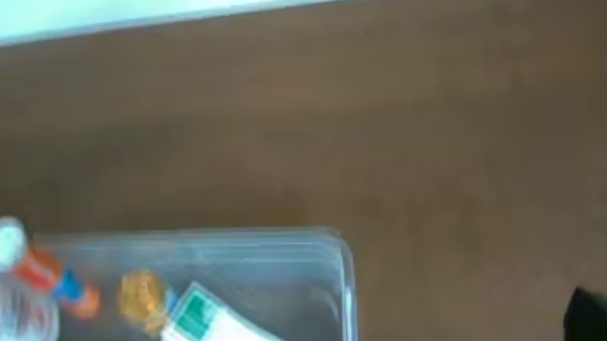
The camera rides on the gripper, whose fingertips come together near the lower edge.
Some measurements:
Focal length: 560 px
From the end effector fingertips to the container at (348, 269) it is 0.348 m.
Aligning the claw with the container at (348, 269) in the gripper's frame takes 0.071 m right and 0.206 m down.
